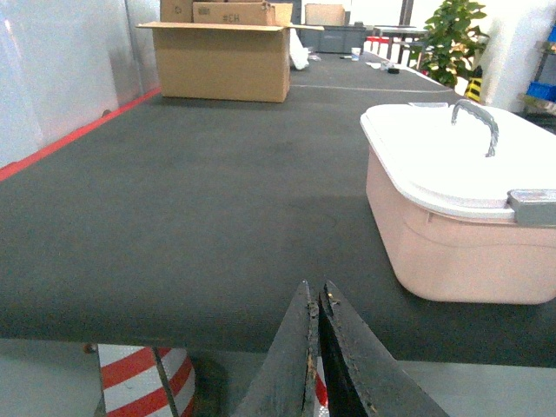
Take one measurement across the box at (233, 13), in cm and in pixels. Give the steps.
Actual size: about 28.0 cm
Endpoints: (193, 13), (274, 13)
Apparent size = 274 - 193 = 81 px
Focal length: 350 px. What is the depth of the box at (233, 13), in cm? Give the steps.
Depth = focal length * actual size / apparent size = 350 * 28.0 / 81 = 121.0 cm
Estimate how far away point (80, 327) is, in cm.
42.1
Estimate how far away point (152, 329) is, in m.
0.418
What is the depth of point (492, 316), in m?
0.417
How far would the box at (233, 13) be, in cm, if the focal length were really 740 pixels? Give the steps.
Depth = focal length * actual size / apparent size = 740 * 28.0 / 81 = 255.8 cm
